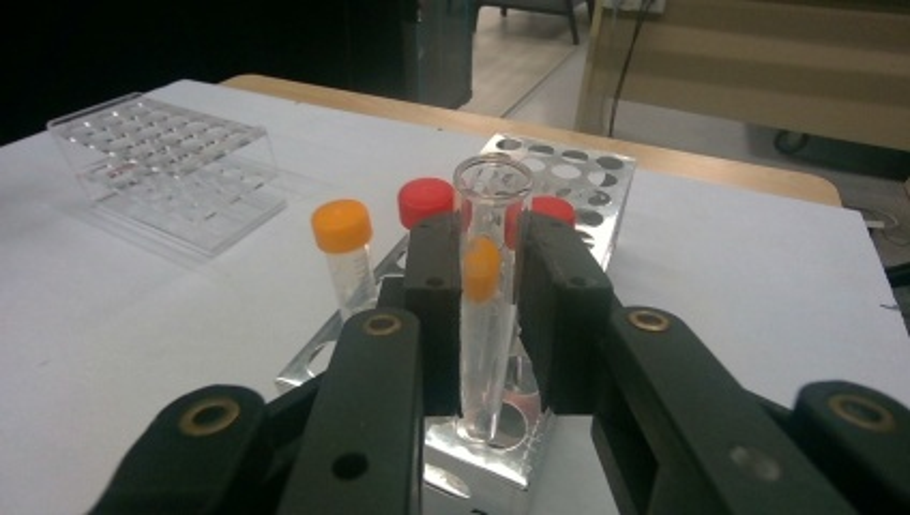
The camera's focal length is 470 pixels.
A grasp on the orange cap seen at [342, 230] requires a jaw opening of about 1.9 cm.
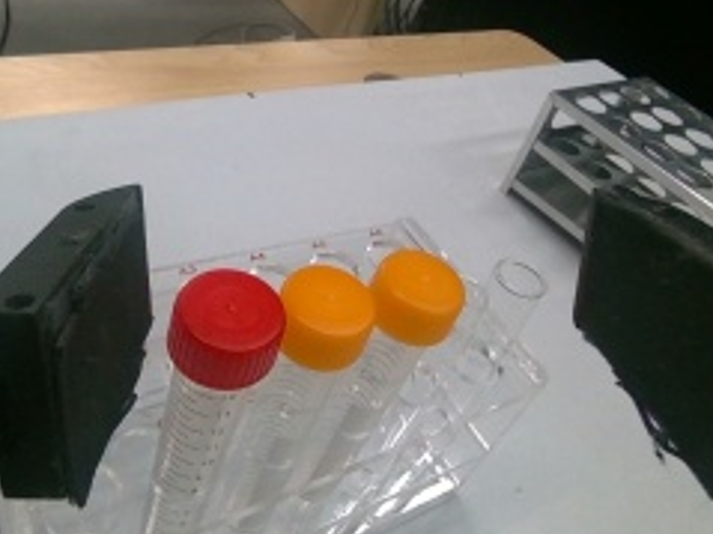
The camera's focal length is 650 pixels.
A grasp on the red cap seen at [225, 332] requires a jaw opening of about 2.0 cm.
